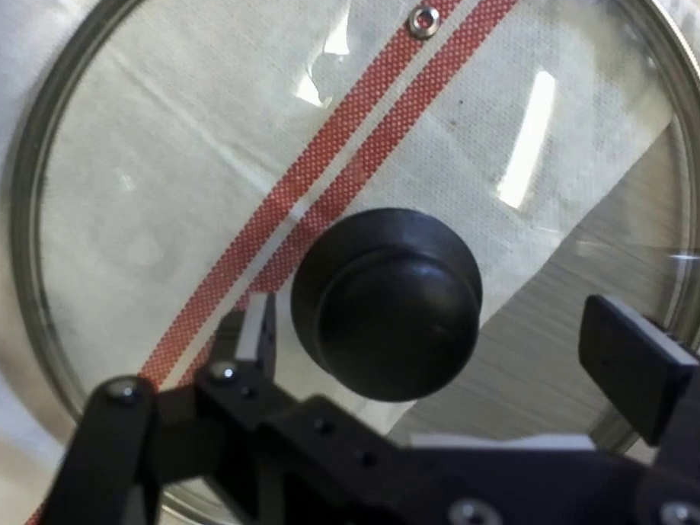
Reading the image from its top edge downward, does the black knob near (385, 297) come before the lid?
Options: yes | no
no
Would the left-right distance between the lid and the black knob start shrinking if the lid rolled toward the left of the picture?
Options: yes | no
no
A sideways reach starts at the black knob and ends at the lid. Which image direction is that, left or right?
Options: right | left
left
